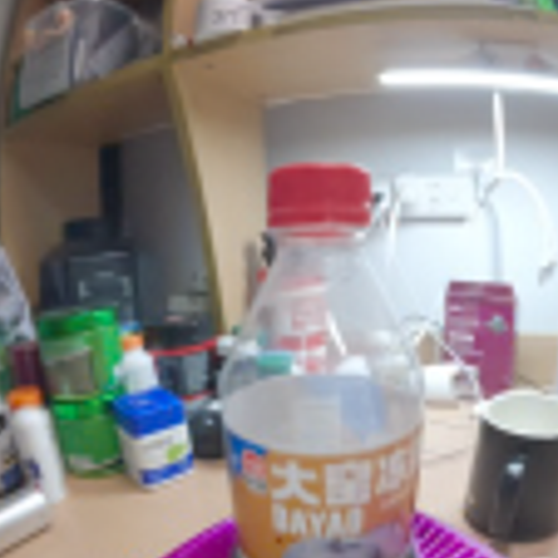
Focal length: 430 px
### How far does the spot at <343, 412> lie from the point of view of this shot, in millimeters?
87 millimeters

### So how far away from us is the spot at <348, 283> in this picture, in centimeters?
9.8 centimeters

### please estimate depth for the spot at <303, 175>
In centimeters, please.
9.6 centimeters

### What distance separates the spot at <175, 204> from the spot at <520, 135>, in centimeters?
70.3 centimeters

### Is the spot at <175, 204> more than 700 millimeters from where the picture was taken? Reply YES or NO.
YES

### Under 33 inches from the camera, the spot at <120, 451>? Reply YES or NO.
YES

